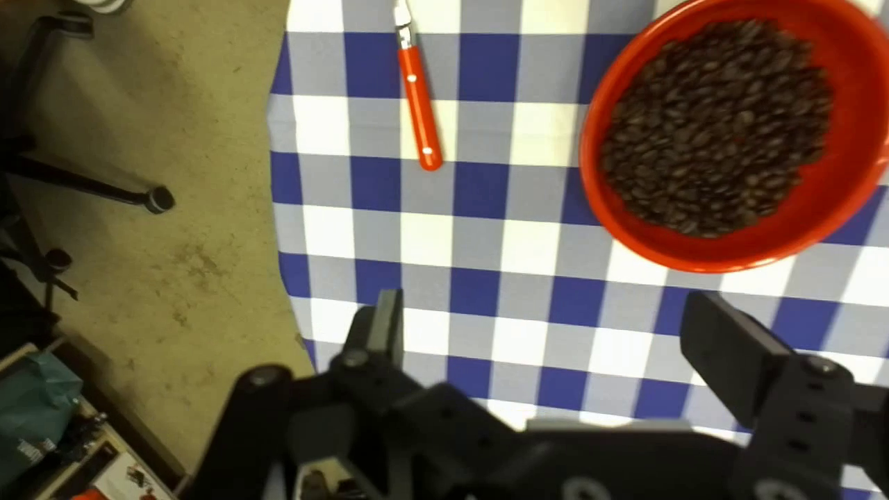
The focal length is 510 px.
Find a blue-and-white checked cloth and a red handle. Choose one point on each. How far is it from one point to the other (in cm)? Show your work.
Blue-and-white checked cloth: pixel (542, 310), depth: about 41.3 cm
Red handle: pixel (408, 54), depth: about 33.6 cm
Gap in the image plane: about 20.5 cm
Depth gap = 41.3 - 33.6 = 7.7 cm
Total distance = sqrt(gap in the image plane^2 + depth gap^2) = sqrt(20.5^2 + 7.7^2) = 21.9 cm
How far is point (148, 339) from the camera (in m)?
1.512
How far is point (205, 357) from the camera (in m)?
1.501
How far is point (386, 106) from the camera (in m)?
0.366
